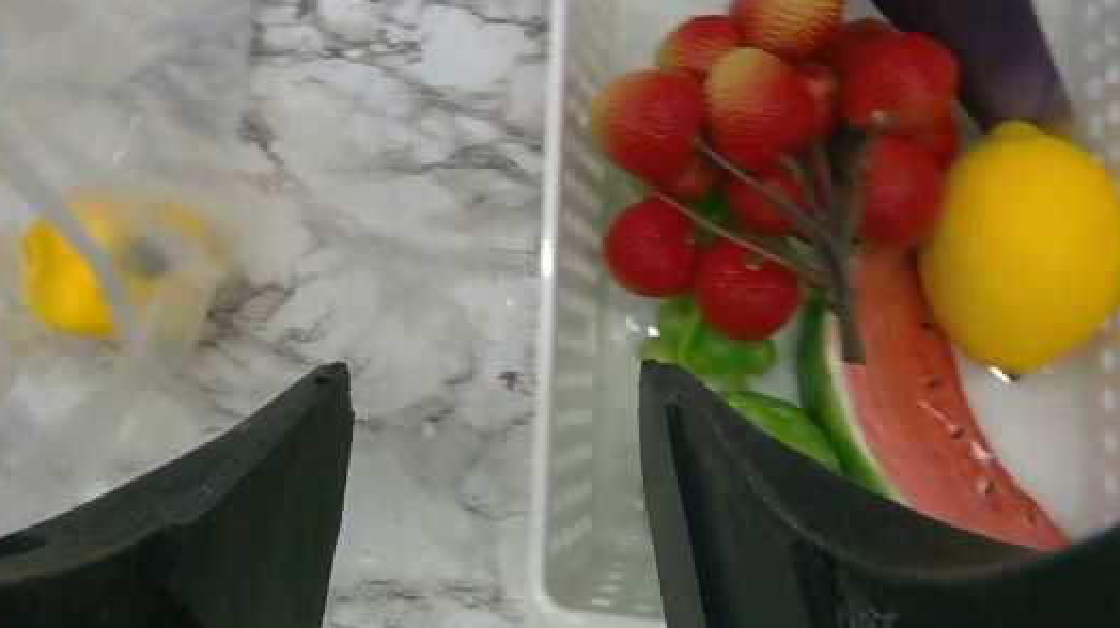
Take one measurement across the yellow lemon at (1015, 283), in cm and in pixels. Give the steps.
Actual span ~ 8.2 cm
Endpoints: (986, 364), (1067, 141)
Span in the image = sqrt((1067 - 986)**2 + (364 - 141)**2) = 237 px
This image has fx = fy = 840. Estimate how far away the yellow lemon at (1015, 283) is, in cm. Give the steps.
Distance from the camera = focal length * actual span / span in the image = 840 * 8.2 / 237 = 29.1 cm
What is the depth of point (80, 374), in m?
0.443
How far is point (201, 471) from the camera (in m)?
0.096
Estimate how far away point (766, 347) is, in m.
0.332
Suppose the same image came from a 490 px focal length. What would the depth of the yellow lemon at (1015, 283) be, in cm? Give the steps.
Distance from the camera = focal length * actual span / span in the image = 490 * 8.2 / 237 = 17.0 cm
